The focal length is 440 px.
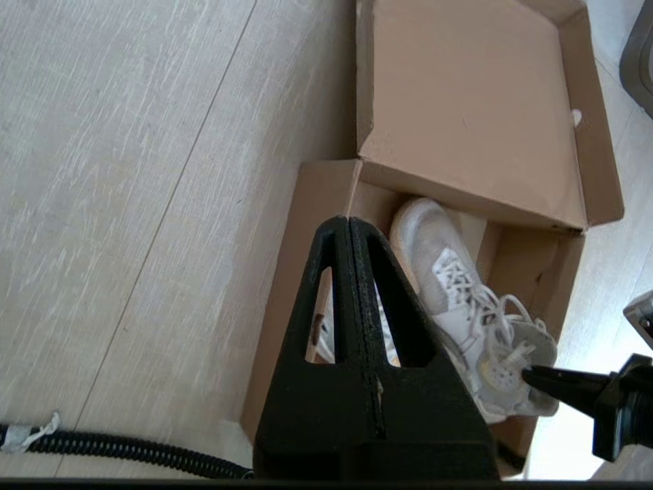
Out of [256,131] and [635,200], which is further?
[635,200]

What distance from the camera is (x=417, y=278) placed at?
0.483 m

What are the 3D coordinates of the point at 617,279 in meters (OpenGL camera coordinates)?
(0.514, -0.061, -0.799)

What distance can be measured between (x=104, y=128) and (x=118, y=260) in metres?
0.123

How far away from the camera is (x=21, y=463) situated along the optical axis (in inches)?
15.73

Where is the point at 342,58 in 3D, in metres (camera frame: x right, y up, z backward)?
(0.017, 0.206, -0.494)

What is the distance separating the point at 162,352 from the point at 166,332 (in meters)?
0.021

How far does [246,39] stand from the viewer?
0.445 meters

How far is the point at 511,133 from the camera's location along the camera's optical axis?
0.502 meters

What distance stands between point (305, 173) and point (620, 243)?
0.623 m

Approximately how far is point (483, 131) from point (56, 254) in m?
0.441

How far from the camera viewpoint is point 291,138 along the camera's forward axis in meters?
0.480

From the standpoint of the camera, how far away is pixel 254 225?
1.556ft

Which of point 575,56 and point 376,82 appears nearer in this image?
point 376,82

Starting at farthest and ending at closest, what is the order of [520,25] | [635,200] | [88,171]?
[635,200], [520,25], [88,171]

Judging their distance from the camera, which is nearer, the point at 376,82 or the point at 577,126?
the point at 376,82

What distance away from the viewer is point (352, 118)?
509 millimetres

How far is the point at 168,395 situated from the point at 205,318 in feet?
0.294

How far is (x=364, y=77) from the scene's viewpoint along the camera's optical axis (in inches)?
16.54

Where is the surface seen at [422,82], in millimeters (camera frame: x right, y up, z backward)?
(93, 160, -442)

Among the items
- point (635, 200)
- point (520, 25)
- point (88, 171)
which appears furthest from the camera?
point (635, 200)

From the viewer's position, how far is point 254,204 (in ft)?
1.547

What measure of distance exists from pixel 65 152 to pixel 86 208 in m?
0.052
